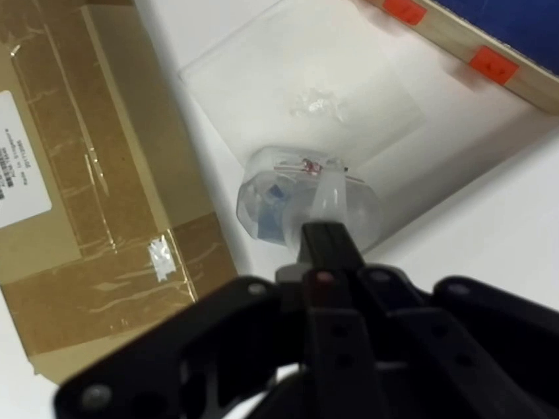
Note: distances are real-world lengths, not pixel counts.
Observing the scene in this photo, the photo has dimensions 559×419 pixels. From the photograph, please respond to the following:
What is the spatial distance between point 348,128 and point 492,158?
10.1cm

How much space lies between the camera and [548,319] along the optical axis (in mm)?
115

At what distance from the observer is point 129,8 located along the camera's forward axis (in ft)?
0.949

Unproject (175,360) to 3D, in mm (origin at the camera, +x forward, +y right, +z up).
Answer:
(94, -20, -30)

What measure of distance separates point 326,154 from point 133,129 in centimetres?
13.6

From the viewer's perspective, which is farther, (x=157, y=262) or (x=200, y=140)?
(x=200, y=140)

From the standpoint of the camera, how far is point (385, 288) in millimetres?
126

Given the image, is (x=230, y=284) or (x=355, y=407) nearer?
(x=355, y=407)

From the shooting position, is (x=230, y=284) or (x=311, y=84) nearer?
(x=230, y=284)

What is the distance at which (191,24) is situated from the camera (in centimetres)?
32.9

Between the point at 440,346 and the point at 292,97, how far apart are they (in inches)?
10.38

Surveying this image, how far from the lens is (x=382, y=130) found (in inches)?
13.53

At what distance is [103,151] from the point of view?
0.895 ft

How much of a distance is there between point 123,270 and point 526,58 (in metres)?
0.270

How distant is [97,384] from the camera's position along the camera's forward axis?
0.087m

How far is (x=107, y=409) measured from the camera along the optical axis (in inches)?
3.20

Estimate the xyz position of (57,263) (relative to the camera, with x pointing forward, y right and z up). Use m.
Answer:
(0.284, -0.135, -0.033)

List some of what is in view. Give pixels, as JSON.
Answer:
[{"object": "slim pump", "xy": [331, 194]}]
